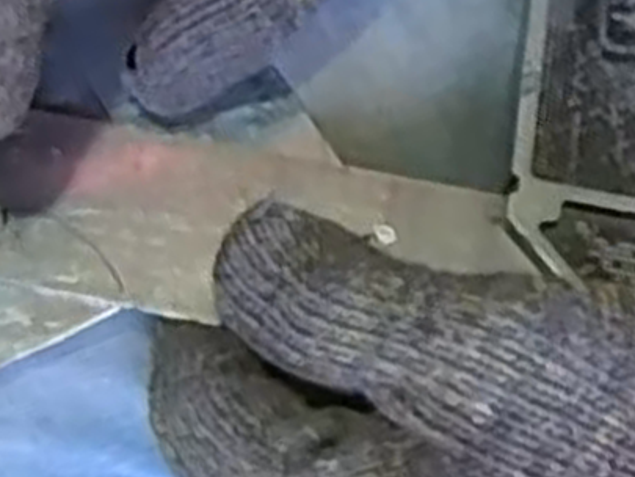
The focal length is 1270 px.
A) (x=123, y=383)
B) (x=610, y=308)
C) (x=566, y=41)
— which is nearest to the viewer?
(x=610, y=308)

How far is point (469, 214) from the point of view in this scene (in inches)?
10.87

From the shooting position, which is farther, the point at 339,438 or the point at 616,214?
the point at 616,214

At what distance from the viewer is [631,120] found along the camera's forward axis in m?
0.29

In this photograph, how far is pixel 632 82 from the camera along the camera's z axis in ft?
0.98

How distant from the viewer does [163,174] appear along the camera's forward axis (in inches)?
10.88

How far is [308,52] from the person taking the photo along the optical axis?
0.965 ft

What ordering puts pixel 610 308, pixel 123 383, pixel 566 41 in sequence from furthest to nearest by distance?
pixel 566 41 > pixel 123 383 > pixel 610 308

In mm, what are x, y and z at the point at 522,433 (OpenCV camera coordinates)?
(34, 33, 217)

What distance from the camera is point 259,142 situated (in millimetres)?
284

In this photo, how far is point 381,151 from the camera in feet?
0.97

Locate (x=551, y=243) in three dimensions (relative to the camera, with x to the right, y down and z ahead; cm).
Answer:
(4.9, 0.1, 27.2)

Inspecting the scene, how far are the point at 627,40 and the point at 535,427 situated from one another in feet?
0.40

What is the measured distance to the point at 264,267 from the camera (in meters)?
0.25

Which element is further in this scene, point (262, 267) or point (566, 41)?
point (566, 41)

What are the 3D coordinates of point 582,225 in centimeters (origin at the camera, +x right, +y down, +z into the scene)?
(5.6, -0.3, 27.5)

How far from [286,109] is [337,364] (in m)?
0.07

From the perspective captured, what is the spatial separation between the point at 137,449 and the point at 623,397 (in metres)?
0.10

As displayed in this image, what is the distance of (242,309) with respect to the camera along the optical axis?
0.25 m

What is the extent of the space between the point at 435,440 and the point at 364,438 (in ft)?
0.05

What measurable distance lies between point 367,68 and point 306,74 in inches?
0.61

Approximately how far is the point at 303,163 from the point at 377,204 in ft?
0.06
